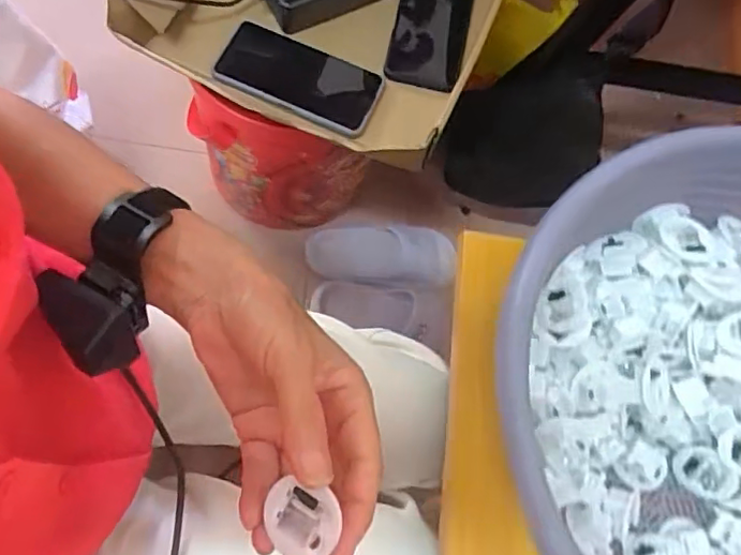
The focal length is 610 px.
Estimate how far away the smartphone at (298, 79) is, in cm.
62.6
